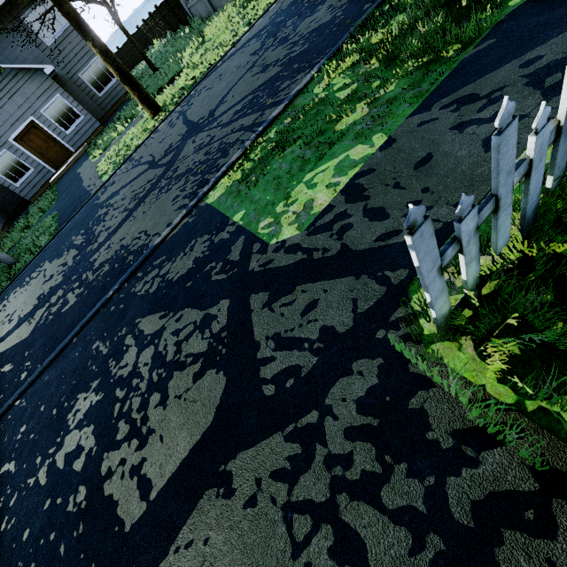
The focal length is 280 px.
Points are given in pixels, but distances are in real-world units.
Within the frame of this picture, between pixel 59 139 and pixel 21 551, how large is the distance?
19.5 metres

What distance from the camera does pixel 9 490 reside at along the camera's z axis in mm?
3406

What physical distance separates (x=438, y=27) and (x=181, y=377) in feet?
16.9

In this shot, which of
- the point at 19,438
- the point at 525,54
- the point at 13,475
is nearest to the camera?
the point at 525,54

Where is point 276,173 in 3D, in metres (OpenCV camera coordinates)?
(-0.09, -1.52, 3.91)

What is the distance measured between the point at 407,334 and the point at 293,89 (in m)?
5.34

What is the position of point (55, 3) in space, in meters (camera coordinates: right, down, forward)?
(-6.72, -8.23, 8.35)

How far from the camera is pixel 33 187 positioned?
16062 millimetres

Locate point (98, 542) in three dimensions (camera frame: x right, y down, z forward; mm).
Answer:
(-1508, 2116, 2314)

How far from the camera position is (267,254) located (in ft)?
10.0

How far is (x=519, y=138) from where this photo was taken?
2166 millimetres

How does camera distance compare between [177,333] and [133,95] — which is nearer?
[177,333]

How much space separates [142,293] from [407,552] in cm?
414

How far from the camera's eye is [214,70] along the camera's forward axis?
9906 millimetres

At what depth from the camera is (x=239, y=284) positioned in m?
3.04

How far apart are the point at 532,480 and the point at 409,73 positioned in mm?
4120

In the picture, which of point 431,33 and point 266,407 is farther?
point 431,33

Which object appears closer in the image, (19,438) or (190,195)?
(19,438)

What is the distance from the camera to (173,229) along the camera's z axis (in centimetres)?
495

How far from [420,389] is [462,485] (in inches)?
18.2

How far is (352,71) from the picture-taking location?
4.37 m

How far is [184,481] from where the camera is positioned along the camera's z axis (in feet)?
7.16

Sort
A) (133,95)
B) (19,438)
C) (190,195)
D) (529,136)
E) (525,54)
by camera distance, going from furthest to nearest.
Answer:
(133,95) > (190,195) > (19,438) > (525,54) > (529,136)
